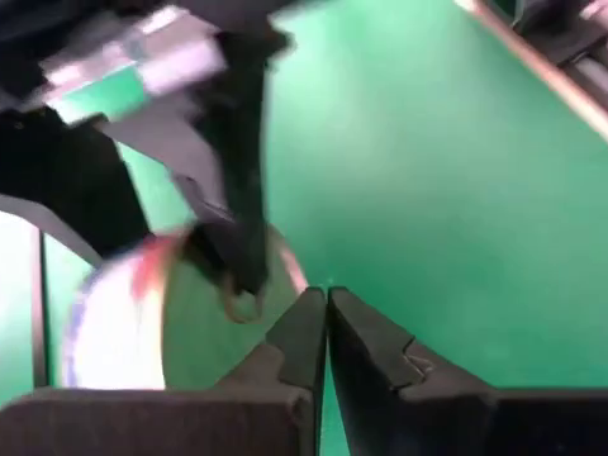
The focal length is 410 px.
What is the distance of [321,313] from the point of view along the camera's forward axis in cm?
8.7

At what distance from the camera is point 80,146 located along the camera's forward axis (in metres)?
0.141

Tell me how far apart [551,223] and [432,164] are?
5.1 cm

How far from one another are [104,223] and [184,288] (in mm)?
53

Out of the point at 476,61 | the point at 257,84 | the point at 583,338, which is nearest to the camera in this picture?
the point at 257,84

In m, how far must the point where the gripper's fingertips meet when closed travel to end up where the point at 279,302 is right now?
0.037

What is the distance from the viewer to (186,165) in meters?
0.103

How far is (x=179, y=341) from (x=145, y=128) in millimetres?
52

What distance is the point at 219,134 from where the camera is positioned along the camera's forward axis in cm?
10.3

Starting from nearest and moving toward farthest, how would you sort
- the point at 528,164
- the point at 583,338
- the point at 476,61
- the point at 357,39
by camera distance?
the point at 583,338 → the point at 528,164 → the point at 476,61 → the point at 357,39

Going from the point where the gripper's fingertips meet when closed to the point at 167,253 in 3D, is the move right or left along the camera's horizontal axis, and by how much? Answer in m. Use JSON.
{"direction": "left", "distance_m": 0.042}

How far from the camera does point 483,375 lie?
14.5 cm

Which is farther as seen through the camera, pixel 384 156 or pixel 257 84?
pixel 384 156

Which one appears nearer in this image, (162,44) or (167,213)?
(162,44)

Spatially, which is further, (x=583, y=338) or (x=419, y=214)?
(x=419, y=214)

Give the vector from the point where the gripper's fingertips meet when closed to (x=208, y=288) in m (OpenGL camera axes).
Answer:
(-0.033, 0.003, -0.006)

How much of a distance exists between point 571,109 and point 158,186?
214mm

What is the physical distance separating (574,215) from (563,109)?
0.147 feet

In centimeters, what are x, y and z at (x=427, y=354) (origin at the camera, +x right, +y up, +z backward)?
(2.1, -2.1, -6.9)

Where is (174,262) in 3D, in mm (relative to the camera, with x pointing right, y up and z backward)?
(-34, -9, -107)

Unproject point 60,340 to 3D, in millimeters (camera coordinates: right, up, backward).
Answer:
(-150, -69, -244)

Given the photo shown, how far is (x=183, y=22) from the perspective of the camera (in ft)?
0.286

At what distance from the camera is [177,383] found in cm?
9.4

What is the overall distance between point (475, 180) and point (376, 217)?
0.043m

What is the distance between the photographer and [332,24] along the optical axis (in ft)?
0.762

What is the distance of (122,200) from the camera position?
14.9 cm

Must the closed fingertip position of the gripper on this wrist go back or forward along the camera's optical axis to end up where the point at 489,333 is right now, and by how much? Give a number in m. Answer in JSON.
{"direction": "forward", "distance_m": 0.039}
